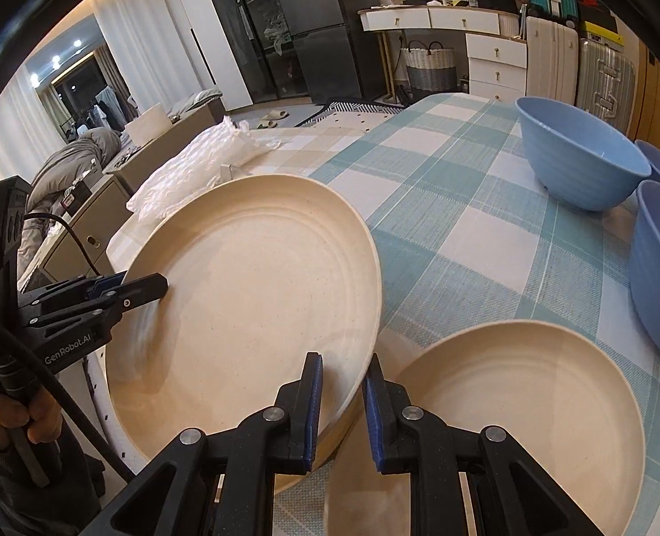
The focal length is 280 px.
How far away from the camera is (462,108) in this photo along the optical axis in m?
0.406

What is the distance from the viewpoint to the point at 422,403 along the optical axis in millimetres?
144

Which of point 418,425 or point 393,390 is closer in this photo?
point 418,425

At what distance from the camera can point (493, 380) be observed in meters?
0.142

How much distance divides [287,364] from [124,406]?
4.97 inches

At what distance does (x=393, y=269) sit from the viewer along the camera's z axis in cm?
22.3

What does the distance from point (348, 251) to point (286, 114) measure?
2.454m

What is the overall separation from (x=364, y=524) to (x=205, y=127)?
1334 millimetres

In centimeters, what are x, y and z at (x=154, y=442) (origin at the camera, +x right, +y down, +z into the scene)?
(-11.4, 10.7, 12.0)

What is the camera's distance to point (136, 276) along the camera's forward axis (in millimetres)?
179

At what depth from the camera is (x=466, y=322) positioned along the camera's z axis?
17.8 cm

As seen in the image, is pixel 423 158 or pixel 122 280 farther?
pixel 423 158

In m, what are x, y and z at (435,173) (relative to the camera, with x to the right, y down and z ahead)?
(0.120, -0.112, 0.287)

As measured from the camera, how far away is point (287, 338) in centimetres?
15.6

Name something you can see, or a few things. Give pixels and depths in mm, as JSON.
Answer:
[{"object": "large cream plate", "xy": [256, 290], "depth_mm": 177}]

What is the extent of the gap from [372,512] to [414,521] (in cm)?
11.3

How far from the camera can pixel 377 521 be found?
0.108 m

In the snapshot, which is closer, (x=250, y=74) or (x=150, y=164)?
(x=150, y=164)
